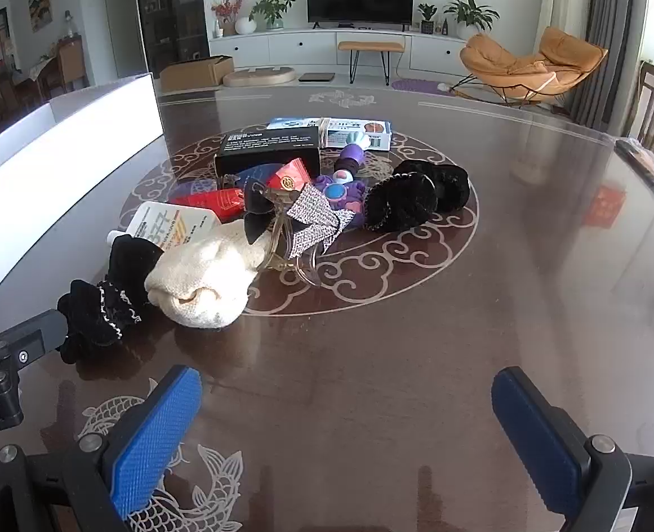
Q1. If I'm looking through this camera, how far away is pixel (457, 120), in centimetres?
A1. about 46.4cm

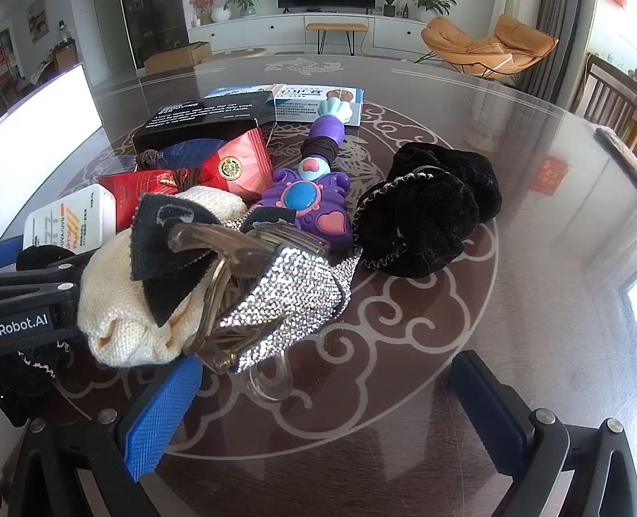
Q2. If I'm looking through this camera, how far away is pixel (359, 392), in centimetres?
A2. about 10.6cm

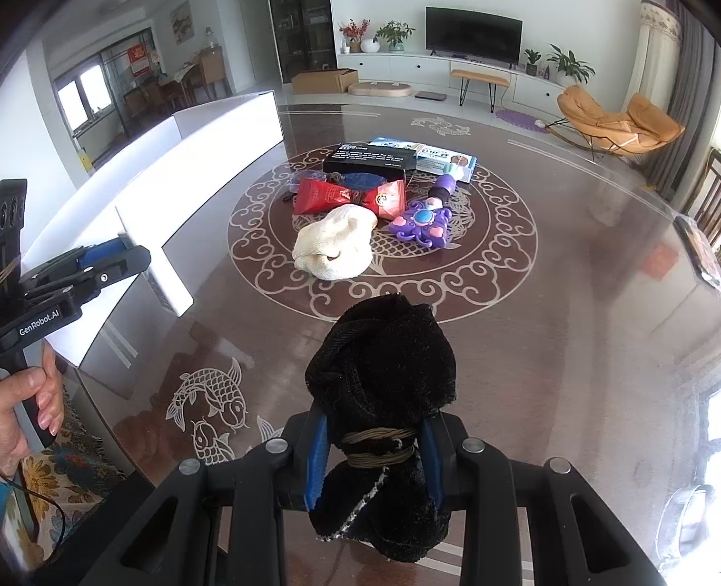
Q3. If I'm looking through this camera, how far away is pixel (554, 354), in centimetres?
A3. about 19.4cm

